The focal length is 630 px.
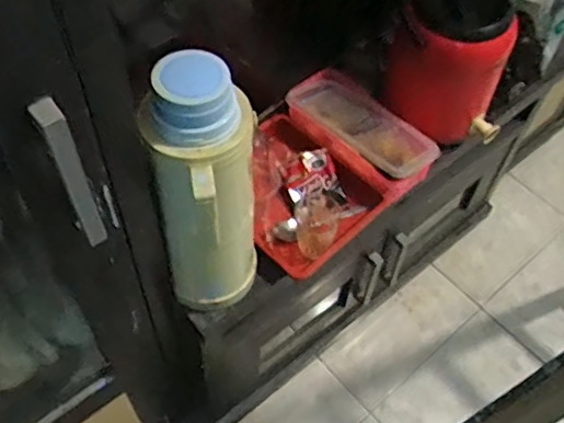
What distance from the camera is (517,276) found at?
1.686 m

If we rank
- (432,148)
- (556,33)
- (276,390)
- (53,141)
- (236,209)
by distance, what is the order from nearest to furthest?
1. (53,141)
2. (236,209)
3. (432,148)
4. (556,33)
5. (276,390)

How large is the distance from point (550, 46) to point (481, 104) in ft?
0.658

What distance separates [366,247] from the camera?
1269mm

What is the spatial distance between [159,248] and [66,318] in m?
0.170

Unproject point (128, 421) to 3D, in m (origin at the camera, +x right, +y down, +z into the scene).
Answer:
(-0.284, 0.388, 1.158)

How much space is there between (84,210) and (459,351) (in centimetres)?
122.7

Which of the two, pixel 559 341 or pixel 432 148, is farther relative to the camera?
pixel 559 341

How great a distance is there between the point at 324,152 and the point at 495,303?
34.84 inches

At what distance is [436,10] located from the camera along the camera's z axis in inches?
39.91

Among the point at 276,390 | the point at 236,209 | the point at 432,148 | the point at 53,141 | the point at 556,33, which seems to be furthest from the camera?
the point at 276,390

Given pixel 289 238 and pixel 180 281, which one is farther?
pixel 289 238

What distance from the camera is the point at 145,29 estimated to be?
1.262m

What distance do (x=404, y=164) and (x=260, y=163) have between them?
0.241 metres

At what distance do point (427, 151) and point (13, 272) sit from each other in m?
0.646

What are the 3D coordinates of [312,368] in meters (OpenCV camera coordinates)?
(0.073, 0.372, 1.490)

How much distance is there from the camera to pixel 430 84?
1.104 meters

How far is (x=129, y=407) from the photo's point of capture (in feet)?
3.523

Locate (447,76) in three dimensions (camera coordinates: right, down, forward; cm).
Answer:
(27.3, -22.4, 104.4)

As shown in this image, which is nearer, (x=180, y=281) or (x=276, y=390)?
(x=180, y=281)

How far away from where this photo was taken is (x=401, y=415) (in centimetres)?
147.4

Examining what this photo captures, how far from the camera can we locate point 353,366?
151.5 cm

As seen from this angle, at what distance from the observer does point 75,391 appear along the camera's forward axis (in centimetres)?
91.6
